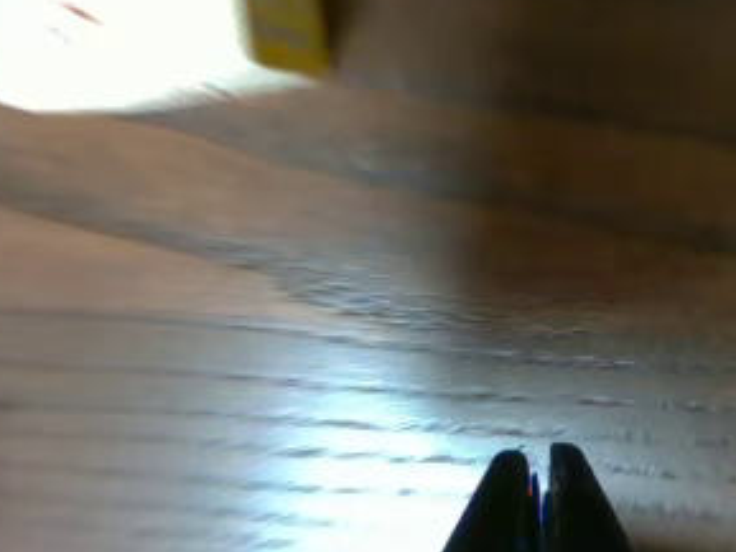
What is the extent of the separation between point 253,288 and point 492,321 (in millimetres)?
36

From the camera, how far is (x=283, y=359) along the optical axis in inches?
5.16

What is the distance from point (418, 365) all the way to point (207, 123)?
0.155ft

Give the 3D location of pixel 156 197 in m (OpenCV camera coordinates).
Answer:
(-0.031, -0.012, 0.131)

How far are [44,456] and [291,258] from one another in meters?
0.053

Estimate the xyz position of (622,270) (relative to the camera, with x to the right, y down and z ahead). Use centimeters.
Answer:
(3.7, -0.1, 11.5)

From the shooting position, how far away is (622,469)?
0.397 ft

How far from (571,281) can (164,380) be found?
0.065 metres

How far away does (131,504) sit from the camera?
142 mm

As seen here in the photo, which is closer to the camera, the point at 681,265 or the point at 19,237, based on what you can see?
the point at 681,265

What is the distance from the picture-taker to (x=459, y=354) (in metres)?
0.124

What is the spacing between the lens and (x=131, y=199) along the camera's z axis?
0.433ft

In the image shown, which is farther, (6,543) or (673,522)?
(6,543)

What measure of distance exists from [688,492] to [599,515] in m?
0.053

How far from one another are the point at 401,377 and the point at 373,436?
0.010 meters

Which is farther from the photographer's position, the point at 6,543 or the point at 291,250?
the point at 6,543

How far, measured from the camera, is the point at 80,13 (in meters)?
0.096

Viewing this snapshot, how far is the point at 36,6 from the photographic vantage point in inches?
3.82

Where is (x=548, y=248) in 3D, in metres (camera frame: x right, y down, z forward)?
(0.026, -0.004, 0.117)

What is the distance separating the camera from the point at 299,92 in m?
0.122

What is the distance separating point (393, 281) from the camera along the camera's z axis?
124 millimetres
